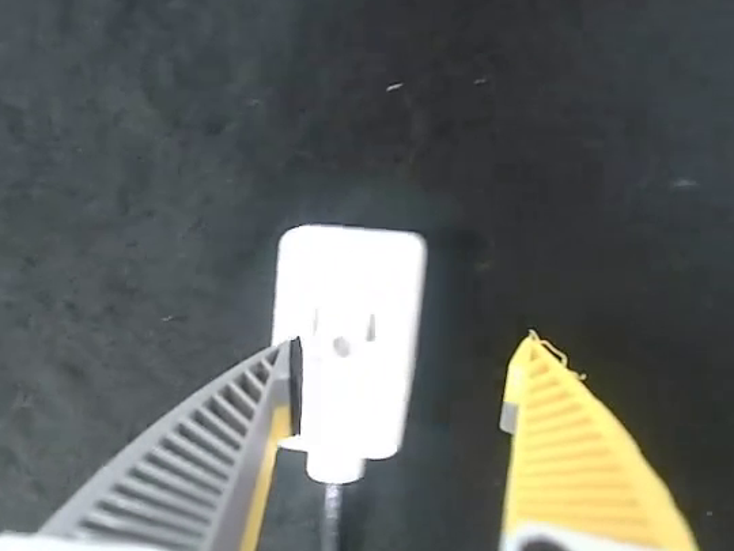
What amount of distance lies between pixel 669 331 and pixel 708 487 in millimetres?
38

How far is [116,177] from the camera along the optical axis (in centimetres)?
15.1

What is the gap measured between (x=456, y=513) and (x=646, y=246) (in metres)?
0.078

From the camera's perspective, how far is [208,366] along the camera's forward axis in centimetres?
15.5

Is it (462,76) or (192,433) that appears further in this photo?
(462,76)

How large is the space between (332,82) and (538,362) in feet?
0.257

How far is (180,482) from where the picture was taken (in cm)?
8.7

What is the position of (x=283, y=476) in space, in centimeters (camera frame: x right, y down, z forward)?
(-2.1, 5.1, 15.7)

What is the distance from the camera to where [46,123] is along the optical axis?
151 mm

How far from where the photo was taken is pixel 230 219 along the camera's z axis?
0.151m

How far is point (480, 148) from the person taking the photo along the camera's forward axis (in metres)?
0.145

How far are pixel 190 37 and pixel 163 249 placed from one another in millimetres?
52

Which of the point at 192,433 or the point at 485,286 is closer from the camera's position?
the point at 192,433

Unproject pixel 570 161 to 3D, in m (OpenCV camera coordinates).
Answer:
(0.046, -0.026, 0.145)

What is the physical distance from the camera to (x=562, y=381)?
0.118m

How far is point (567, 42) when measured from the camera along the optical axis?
0.142 metres

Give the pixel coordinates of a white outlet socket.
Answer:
(351, 331)
